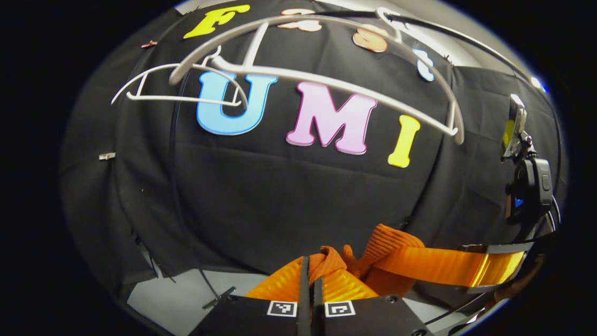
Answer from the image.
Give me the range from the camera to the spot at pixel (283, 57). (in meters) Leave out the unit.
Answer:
0.583
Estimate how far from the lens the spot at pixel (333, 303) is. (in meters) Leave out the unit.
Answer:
0.056
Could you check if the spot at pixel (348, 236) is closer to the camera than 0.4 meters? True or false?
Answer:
False
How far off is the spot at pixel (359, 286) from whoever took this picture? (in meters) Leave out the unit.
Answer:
0.075
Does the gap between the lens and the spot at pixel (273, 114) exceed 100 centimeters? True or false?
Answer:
False
